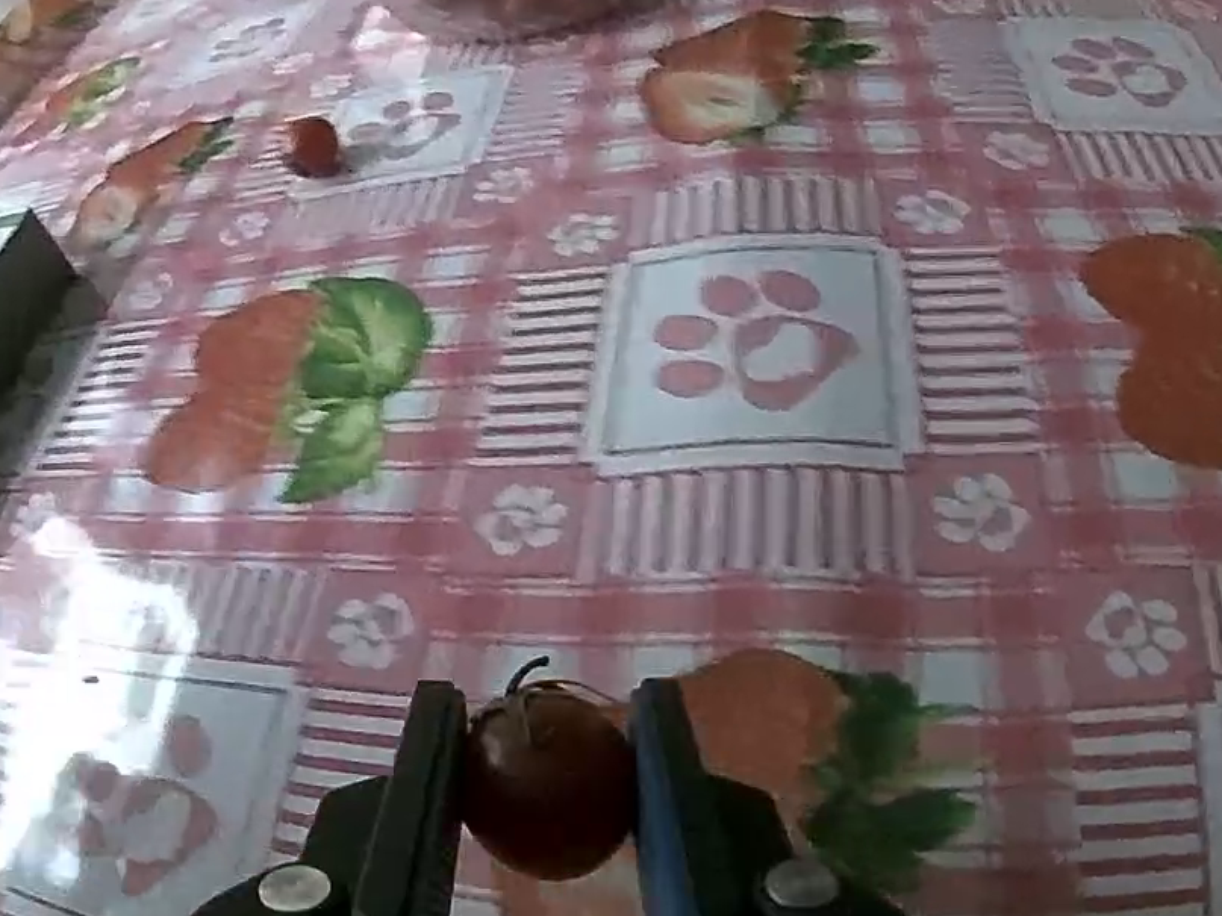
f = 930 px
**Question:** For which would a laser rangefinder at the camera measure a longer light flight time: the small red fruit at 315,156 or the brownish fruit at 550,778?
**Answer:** The small red fruit

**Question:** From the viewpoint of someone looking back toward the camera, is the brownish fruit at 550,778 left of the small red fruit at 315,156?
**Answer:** Yes

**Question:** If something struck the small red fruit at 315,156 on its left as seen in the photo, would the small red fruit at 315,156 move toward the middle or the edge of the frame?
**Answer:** The middle

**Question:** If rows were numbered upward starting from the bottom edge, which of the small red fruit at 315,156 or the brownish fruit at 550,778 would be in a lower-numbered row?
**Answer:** The brownish fruit

